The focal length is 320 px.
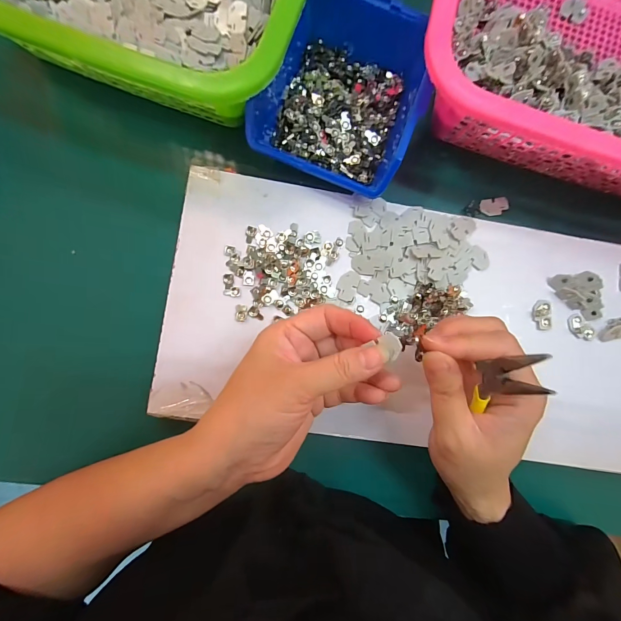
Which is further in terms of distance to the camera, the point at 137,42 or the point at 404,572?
the point at 137,42

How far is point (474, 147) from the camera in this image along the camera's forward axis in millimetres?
298

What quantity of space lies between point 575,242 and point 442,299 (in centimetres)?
13.7

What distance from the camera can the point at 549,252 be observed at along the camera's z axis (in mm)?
281

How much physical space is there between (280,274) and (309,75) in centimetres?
17.6

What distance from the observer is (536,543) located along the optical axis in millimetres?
224

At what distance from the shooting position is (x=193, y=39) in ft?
0.927

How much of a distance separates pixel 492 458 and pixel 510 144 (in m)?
0.254

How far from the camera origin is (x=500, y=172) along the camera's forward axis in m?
0.335

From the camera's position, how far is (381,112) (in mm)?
292

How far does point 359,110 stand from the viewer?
0.292 meters

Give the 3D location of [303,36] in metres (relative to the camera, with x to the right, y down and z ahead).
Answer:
(-0.004, -0.231, 0.290)

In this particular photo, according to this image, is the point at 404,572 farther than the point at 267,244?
No

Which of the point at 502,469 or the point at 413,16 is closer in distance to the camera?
the point at 502,469

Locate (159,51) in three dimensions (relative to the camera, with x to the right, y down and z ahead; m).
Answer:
(-0.117, -0.201, 0.273)

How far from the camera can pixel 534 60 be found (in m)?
0.277

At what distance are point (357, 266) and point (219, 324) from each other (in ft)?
0.408

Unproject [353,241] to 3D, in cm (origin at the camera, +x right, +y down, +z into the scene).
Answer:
(3.8, -5.8, 27.8)

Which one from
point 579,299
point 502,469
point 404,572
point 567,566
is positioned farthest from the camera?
point 579,299

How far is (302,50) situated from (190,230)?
0.184 meters

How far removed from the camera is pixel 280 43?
0.221 m

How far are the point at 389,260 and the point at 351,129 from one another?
121mm

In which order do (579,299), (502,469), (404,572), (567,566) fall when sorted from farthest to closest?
(579,299)
(567,566)
(502,469)
(404,572)
